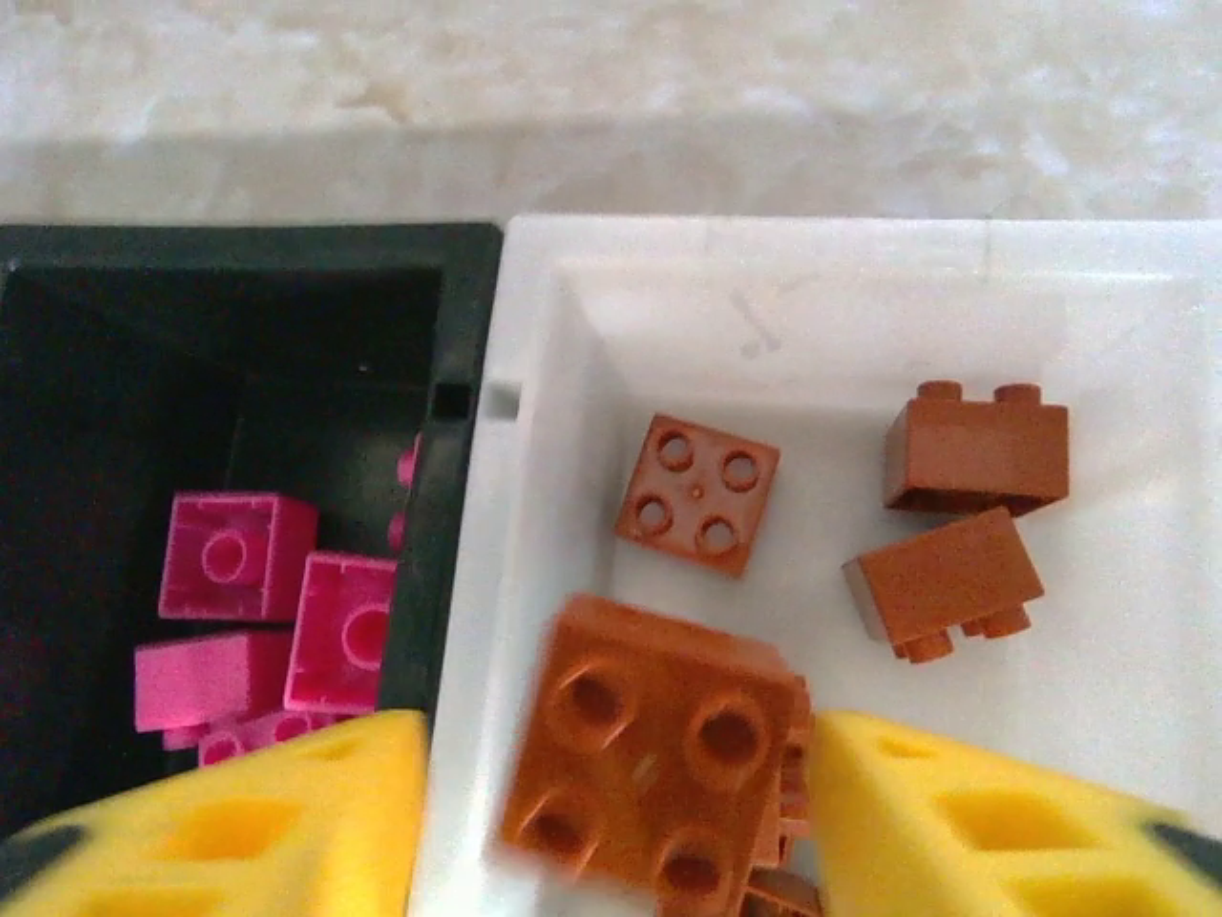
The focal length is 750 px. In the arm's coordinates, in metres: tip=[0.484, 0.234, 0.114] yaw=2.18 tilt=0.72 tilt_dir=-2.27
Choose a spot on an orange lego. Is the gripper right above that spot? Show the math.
Orange lego: at (701, 478)
Spot straight below the gripper: (616, 750)
Offset right in the image ≈ 0.004 m
Offset up in the image ≈ 0.052 m
Image right, in the arm's axes = (cos(yaw), sin(yaw)) = (cos(2.18), sin(2.18)) = (-0.572, 0.820)
Image up, in the arm's axes = (-sin(yaw), cos(yaw)) = (-0.820, -0.572)
Move = offset right * image right + offset up * image up = 0.004 * (-0.572, 0.820) + 0.052 * (-0.820, -0.572) = (-0.045, -0.026) m
New position = tip + move = (0.484, 0.234) + (-0.045, -0.026) = (0.439, 0.208) m
Length of the move = sqrt((-0.045)^2 + (-0.026)^2) = 0.052 m
Lined up (within 0.02 m)? 0.052 >= 0.02, so no
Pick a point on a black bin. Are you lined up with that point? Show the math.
Black bin: at (277, 362)
Spot straight below the gripper: (616, 750)
Offset right in the image ≈ -0.110 m
Offset up in the image ≈ 0.090 m
Image right, in the arm's axes = (cos(yaw), sin(yaw)) = (cos(2.18), sin(2.18)) = (-0.572, 0.820)
Image up, in the arm's axes = (-sin(yaw), cos(yaw)) = (-0.820, -0.572)
Move = offset right * image right + offset up * image up = -0.110 * (-0.572, 0.820) + 0.090 * (-0.820, -0.572) = (-0.011, -0.142) m
New position = tip + move = (0.484, 0.234) + (-0.011, -0.142) = (0.473, 0.092) m
Length of the move = sqrt((-0.011)^2 + (-0.142)^2) = 0.142 m
Lined up (within 0.02 m)? 0.142 >= 0.02, so no
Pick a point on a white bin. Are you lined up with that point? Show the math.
White bin: at (783, 333)
Spot straight below the gripper: (616, 750)
Offset right in the image ≈ 0.025 m
Offset up in the image ≈ 0.072 m
Image right, in the arm's axes = (cos(yaw), sin(yaw)) = (cos(2.18), sin(2.18)) = (-0.572, 0.820)
Image up, in the arm's axes = (-sin(yaw), cos(yaw)) = (-0.820, -0.572)
Move = offset right * image right + offset up * image up = 0.025 * (-0.572, 0.820) + 0.072 * (-0.820, -0.572) = (-0.073, -0.021) m
New position = tip + move = (0.484, 0.234) + (-0.073, -0.021) = (0.411, 0.213) m
Length of the move = sqrt((-0.073)^2 + (-0.021)^2) = 0.076 m
Lined up (within 0.02 m)? 0.076 >= 0.02, so no
